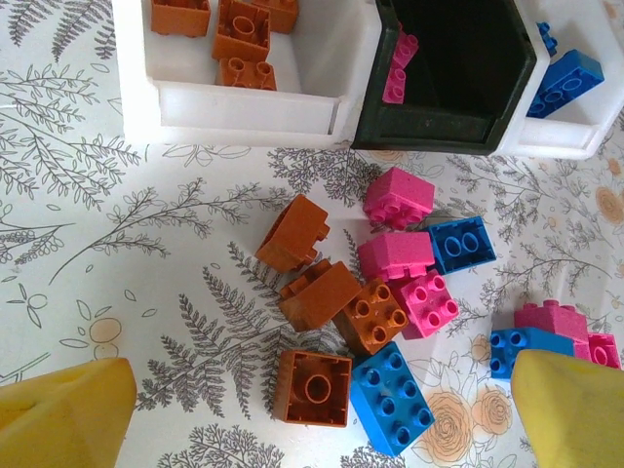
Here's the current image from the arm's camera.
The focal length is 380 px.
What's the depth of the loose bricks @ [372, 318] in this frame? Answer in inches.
8.1 in.
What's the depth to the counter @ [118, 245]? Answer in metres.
0.184 m.
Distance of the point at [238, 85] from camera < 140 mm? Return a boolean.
False
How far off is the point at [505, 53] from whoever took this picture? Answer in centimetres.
25.0 cm.
